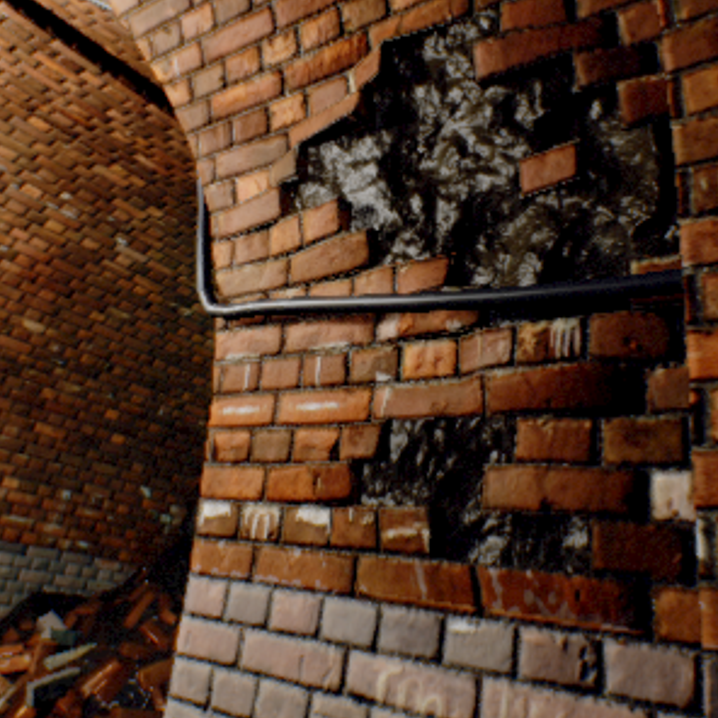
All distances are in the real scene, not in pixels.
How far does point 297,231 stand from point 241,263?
255 mm

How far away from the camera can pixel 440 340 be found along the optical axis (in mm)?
1745

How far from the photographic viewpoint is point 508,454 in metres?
1.57

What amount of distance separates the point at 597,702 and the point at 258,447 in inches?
39.1

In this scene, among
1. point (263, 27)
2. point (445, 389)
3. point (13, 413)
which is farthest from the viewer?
point (13, 413)

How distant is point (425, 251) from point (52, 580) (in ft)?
19.2

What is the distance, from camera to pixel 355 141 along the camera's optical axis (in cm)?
198

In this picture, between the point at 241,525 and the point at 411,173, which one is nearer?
the point at 411,173

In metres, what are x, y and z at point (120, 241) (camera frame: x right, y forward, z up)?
(-1.85, 5.93, 0.94)

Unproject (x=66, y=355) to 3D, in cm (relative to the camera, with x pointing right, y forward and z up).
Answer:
(-240, 639, 6)

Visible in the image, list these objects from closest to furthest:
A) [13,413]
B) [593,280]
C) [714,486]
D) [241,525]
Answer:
[714,486]
[593,280]
[241,525]
[13,413]

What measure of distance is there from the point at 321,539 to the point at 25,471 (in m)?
5.29

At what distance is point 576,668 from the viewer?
55.2 inches

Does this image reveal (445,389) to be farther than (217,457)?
No

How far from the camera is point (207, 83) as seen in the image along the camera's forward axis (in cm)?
232

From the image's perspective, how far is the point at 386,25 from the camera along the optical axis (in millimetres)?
1883

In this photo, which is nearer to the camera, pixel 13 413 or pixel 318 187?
pixel 318 187

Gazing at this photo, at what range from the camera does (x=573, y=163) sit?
1551 mm

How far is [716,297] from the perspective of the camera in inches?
46.2

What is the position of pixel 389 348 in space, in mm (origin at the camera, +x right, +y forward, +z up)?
(70, 1833, 35)

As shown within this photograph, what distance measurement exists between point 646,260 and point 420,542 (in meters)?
0.70

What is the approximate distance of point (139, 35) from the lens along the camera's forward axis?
247 cm

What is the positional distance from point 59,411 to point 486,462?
5.65m
